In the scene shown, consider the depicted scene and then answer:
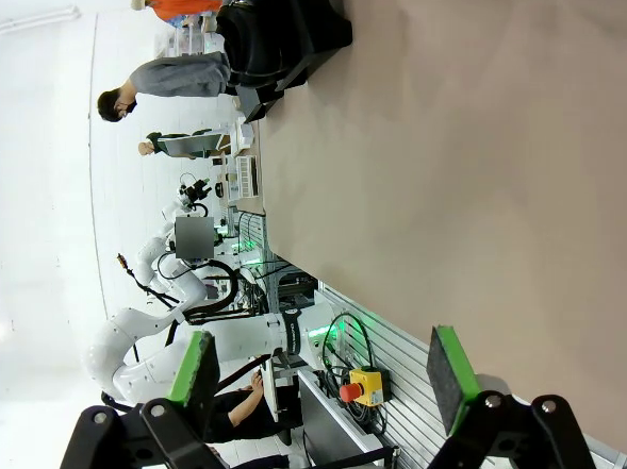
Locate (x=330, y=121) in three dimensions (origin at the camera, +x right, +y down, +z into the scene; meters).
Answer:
(0.029, -0.189, 0.627)

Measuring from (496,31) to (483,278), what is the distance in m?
0.21

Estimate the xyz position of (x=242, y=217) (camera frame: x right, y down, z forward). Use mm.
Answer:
(-488, -117, 2615)

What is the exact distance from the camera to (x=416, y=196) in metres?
0.41

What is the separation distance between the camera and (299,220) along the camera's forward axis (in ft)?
2.80

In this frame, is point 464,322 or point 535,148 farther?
point 464,322

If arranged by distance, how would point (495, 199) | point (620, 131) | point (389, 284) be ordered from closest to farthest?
point (620, 131), point (495, 199), point (389, 284)

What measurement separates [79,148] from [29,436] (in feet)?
13.20

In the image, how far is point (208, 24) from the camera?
3768mm

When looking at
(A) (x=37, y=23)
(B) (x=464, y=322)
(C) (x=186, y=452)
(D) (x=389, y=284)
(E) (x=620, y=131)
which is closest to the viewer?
(C) (x=186, y=452)

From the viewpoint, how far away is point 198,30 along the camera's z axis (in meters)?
4.31

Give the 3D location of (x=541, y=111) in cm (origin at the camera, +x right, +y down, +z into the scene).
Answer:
(16.3, -8.8, 23.3)

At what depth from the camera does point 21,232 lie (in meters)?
4.37

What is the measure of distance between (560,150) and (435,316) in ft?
0.73

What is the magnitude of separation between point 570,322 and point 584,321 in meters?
0.01

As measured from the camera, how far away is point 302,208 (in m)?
0.82

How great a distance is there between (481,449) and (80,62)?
6232 mm

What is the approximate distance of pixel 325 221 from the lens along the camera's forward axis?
0.69m

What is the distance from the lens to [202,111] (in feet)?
16.85

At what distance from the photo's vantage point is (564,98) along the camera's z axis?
0.689 ft

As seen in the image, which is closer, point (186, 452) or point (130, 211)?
point (186, 452)

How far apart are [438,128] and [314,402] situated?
102.0cm

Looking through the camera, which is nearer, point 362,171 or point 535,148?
point 535,148
